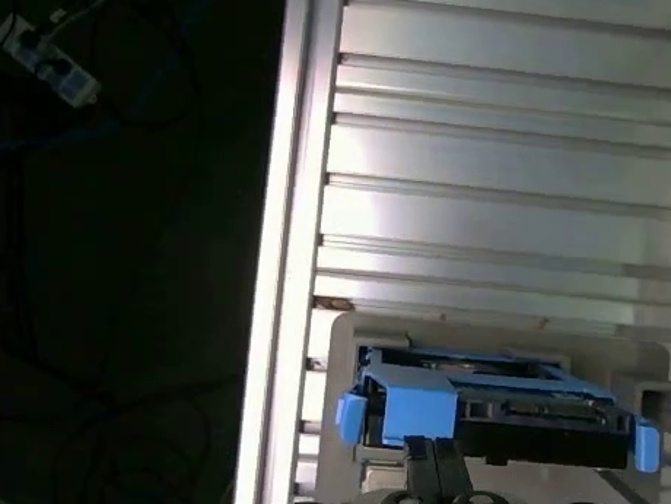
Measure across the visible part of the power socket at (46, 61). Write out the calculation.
Physical size ~ 24.3 cm
Opposite edges: (2, 24), (93, 102)
Size in pixels = sqrt((93 - 2)**2 + (102 - 24)**2) = 120 px
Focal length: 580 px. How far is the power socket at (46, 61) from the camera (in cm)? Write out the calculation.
Distance from the camera = focal length * physical size / size in pixels = 580 * 24.3 / 120 = 117.5 cm
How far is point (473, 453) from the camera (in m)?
0.22
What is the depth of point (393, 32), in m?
0.38
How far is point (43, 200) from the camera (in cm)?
117.8
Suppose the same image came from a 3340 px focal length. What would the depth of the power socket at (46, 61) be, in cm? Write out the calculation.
Distance from the camera = focal length * physical size / size in pixels = 3340 * 24.3 / 120 = 676.4 cm
